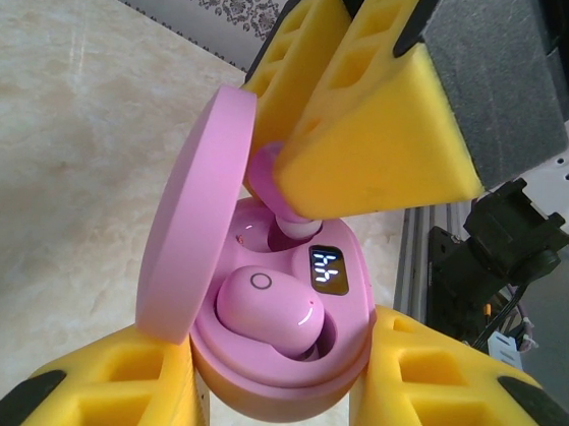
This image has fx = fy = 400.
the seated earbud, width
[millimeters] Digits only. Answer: 14
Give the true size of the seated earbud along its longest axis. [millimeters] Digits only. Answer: 21
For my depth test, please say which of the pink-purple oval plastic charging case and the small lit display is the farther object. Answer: small lit display
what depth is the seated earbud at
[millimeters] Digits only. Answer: 74
